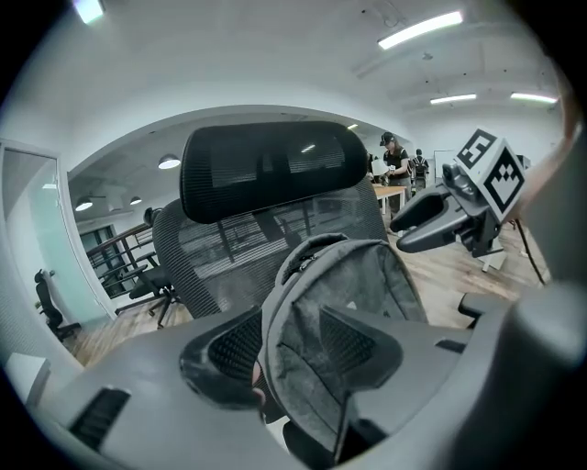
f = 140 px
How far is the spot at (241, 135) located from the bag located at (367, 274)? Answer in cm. Around 31.9 cm
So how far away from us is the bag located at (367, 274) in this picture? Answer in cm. Around 21.2 cm
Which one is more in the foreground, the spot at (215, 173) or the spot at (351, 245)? The spot at (215, 173)
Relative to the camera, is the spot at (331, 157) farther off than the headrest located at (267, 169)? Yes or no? Yes
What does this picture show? A wide-angle gripper camera view shows a gray backpack in front of a black mesh office chair in a bright indoor workspace.
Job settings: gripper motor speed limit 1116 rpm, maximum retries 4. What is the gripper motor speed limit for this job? The gripper motor speed limit is 1116 rpm.
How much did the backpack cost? Can't tell from the photo.
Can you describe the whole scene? A gripper's dark jaws are around a gray backpack, with a black mesh office chair just behind it. A second gripper carrying a cube with black-and-white markers is on the right. Behind them is a white-walled room with a wood-look floor, ceiling lights, other chairs and people in the background.
